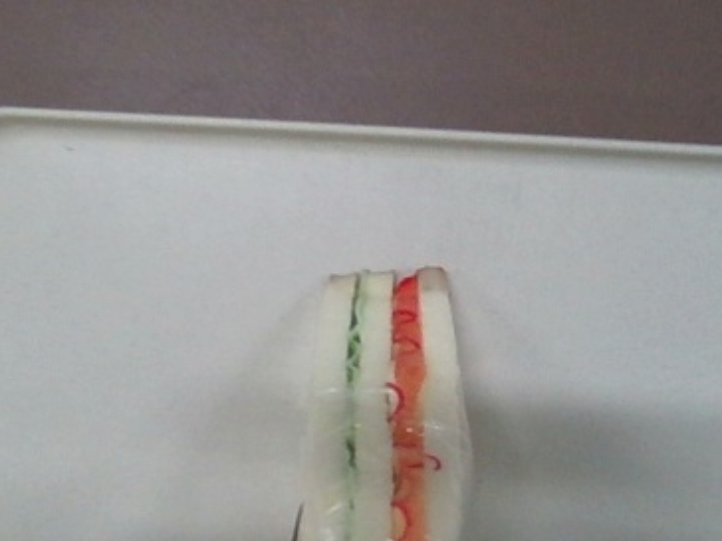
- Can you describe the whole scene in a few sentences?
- A sandwich in clear wrapping, with green and orange-red layers between white slices, is at the bottom of the view. It is over a pale surface with a raised rim. Beyond the rim is a plain brownish surface.
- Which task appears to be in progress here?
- Handling a wrapped sandwich
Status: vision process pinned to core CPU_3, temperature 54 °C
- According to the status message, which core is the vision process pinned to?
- The vision process is pinned to CPU_3.
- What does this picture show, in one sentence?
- It shows a sandwich in clear wrapping over a pale, rimmed surface that looks like a tray.
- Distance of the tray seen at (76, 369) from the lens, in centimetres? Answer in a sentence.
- The tray seen at (76, 369) lies at roughly 30.5 cm from the camera.
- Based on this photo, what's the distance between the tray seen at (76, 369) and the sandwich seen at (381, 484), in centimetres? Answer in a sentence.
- The estimated distance from the sandwich seen at (381, 484) to the tray seen at (76, 369) is 14.5 cm.
